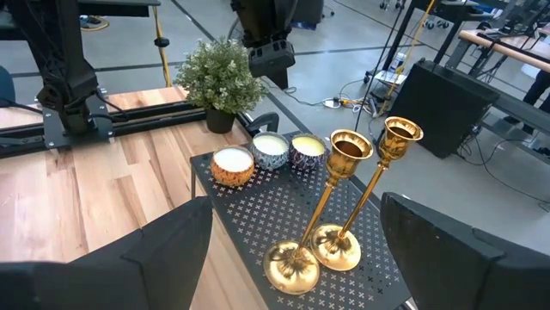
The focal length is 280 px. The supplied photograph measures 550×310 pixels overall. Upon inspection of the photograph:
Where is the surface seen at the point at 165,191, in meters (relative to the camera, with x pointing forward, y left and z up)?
(0.549, 0.211, -0.069)

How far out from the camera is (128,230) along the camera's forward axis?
1.563 ft

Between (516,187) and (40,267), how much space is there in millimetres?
2863

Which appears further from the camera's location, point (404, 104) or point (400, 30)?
point (400, 30)

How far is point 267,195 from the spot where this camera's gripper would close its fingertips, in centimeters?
30.4

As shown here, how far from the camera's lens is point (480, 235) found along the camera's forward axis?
0.070 m

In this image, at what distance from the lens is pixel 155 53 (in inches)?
110.35

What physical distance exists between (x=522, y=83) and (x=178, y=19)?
449.8 cm

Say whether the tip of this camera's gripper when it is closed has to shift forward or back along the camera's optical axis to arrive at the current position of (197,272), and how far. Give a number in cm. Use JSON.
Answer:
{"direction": "back", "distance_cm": 2.1}

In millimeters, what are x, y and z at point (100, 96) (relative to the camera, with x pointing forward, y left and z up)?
(651, 405, 141)

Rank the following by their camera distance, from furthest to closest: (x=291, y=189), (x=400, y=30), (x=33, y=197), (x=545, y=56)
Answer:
(x=400, y=30)
(x=545, y=56)
(x=33, y=197)
(x=291, y=189)

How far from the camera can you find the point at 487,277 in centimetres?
6.1

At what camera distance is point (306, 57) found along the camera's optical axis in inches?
133.20

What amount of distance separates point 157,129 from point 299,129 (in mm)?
1646

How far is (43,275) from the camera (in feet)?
0.115

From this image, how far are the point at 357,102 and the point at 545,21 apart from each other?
149.1 centimetres

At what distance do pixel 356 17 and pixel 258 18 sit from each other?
18.337 ft

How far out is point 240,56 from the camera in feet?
1.949

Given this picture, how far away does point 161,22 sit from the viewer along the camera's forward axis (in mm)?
3439

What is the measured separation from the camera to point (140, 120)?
0.680m

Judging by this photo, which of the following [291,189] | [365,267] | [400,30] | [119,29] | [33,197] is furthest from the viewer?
[119,29]

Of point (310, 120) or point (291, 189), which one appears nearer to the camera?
point (291, 189)

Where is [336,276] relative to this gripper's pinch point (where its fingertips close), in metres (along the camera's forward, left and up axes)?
(0.225, -0.067, -0.126)

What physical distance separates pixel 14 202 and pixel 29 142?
0.453 ft

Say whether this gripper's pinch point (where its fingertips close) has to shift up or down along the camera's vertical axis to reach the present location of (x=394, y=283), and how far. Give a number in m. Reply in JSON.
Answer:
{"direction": "down", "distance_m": 0.138}

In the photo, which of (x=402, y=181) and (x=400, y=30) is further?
(x=400, y=30)

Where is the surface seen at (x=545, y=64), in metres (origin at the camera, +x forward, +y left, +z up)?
(1.772, -1.748, 0.591)
